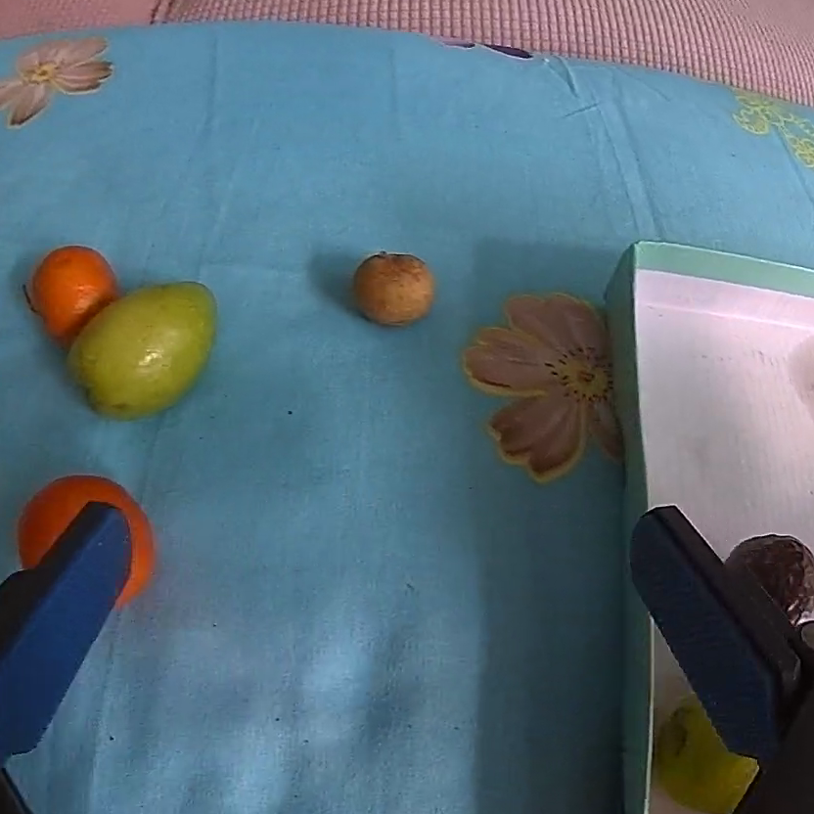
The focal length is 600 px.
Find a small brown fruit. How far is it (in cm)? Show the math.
Position in the image: (392, 286)
Edges: (350, 289), (434, 289)
Size in pixels = 434 − 350 = 84 px
True size ≈ 2.7 cm
Distance from the camera = focal length × true size / size in pixels = 600 × 2.7 / 84 = 19.3 cm
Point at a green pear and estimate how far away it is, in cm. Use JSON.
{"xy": [146, 349], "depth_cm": 16.5}
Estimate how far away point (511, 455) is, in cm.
17.8
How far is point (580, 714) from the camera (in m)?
0.133
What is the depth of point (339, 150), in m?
0.247
